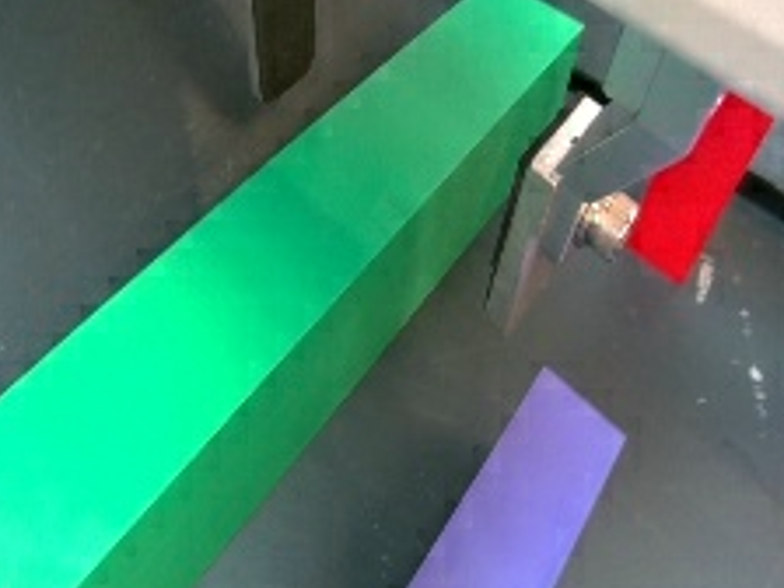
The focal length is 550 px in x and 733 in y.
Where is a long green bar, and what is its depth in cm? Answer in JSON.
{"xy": [75, 516], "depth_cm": 9.8}
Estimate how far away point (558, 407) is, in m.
0.12
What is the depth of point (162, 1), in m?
0.16
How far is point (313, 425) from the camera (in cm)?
14.4
